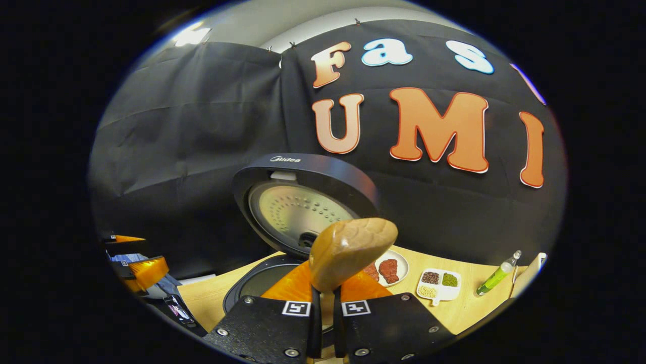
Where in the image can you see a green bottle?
(497, 275)

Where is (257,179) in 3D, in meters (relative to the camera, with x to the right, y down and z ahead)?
(-0.070, -0.007, 0.162)

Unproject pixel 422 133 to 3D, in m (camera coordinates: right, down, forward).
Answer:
(0.334, -0.199, 0.456)

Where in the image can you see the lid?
(303, 202)

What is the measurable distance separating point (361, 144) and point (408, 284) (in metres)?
0.595

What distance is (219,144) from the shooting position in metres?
0.765

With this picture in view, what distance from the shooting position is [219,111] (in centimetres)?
70.0

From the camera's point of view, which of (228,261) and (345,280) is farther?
(228,261)

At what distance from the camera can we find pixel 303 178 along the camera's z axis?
14.1 cm

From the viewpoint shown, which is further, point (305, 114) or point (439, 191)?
point (305, 114)

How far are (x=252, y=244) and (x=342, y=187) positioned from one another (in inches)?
44.69

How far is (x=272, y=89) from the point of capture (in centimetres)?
85.9

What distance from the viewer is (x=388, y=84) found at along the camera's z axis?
46.3 cm

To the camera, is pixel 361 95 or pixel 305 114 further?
pixel 305 114

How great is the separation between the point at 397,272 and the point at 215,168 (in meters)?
1.024

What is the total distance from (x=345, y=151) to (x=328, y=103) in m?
0.267

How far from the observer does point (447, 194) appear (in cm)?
44.9

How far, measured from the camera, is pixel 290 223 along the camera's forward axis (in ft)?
0.788

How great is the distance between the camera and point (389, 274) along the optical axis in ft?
1.337
